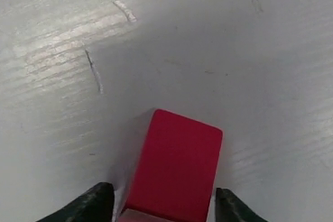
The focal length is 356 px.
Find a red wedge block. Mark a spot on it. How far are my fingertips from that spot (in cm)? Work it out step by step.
Where the fingertips would meet: pixel (161, 194), depth ≈ 14.9 cm
Red wedge block: pixel (171, 171), depth ≈ 13.2 cm
Ahead = object depth - fingertip depth = 13.2 - 14.9 = -1.7 cm
Right of the fingertips ≈ 0.5 cm
Down from the fingertips ≈ -1.0 cm
Distance = √(ahead² + right² + down²) = √((-1.7)² + 0.5² + (-1.0)²) = 2.0 cm
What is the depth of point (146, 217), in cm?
13.2
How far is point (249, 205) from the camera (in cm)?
16.0
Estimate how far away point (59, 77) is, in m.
0.135
